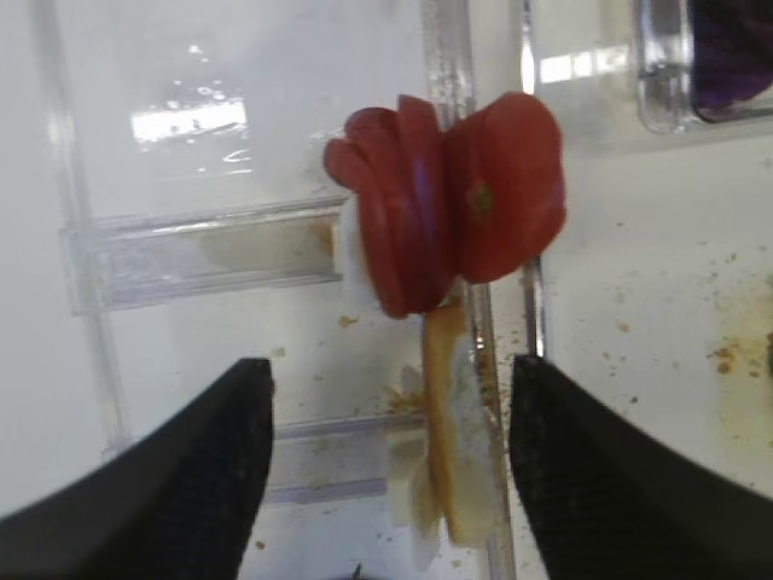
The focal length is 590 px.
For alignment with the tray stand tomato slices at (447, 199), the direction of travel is right.
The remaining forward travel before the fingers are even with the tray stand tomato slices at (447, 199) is 0.104 meters.
